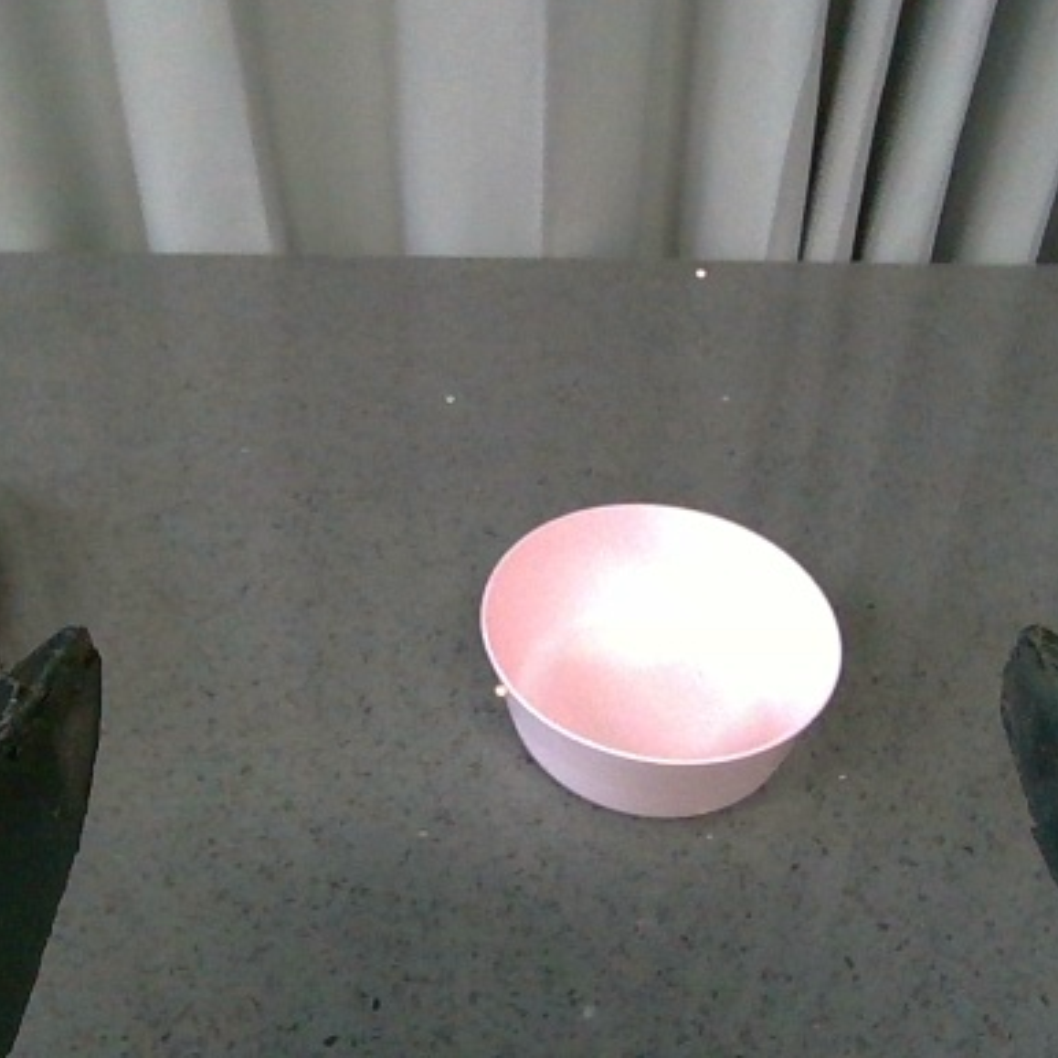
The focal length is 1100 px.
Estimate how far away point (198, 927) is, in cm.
33.2
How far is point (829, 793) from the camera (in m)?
0.38
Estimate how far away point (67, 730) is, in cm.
9.1
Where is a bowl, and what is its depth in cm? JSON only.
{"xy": [664, 648], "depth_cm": 43.2}
